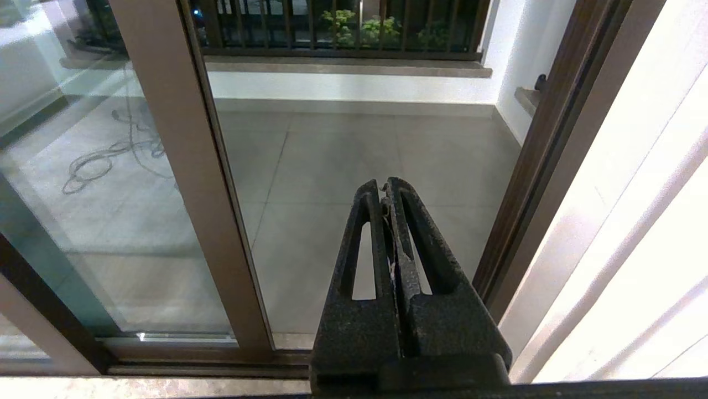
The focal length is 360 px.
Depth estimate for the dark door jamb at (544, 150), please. 62.2 cm.
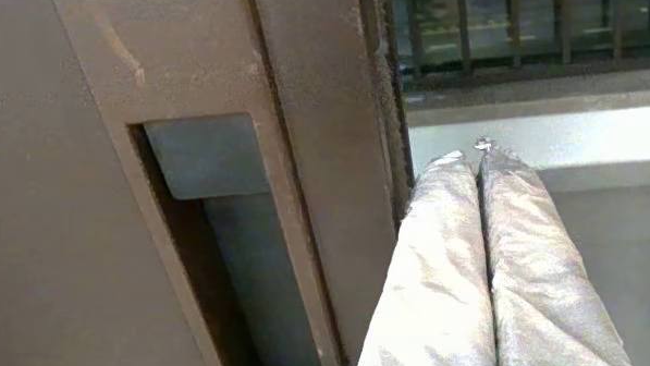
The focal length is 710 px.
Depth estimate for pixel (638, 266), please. 151.4 cm.
